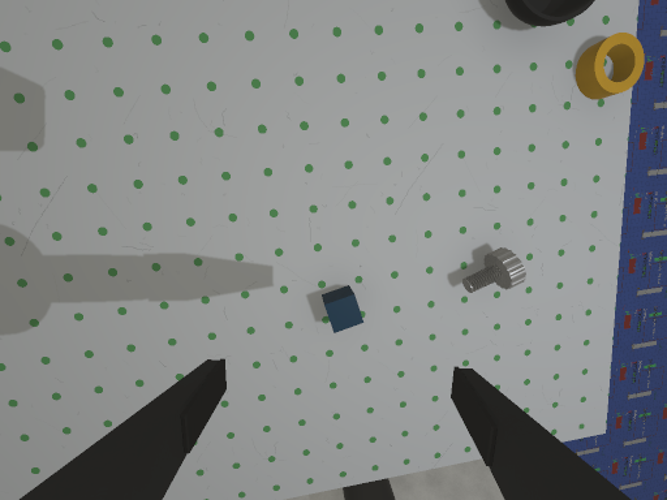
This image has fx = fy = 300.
Report the point-to-point distance between the cube at x=341, y=309 and the bolt at x=498, y=271.
Answer:
about 15.4 cm
what depth is the bolt at x=498, y=271 at
Answer:
about 28.7 cm
How far does the surface at x=93, y=333 sit from the surface at x=662, y=57?
Answer:
about 193.9 cm
what is distance of the cube at x=341, y=309 to the camera
Answer:
about 27.0 cm
Camera distance of the surface at x=279, y=166?
Answer:
about 27.0 cm
depth check: the surface at x=662, y=57 beyond the surface at x=34, y=26?
Answer:
yes
